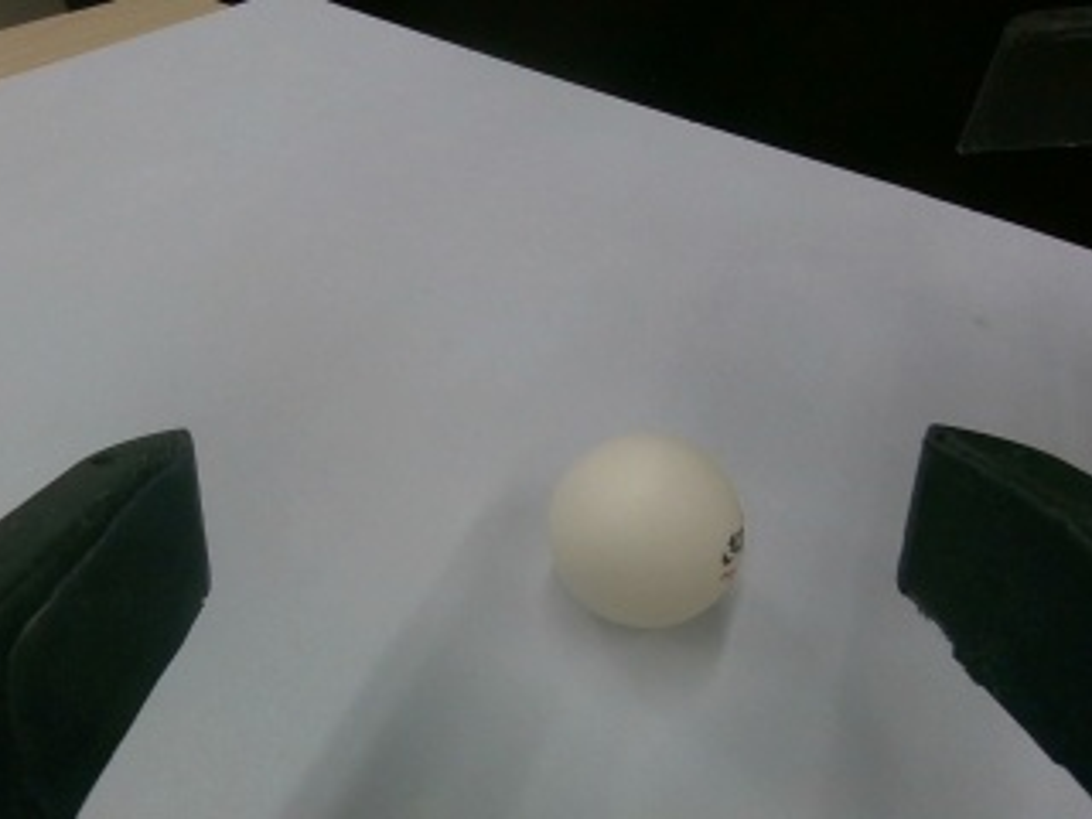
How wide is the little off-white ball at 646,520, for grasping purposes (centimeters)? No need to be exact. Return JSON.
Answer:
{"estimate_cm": 4}
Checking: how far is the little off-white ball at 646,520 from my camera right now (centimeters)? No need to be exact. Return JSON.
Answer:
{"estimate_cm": 14}
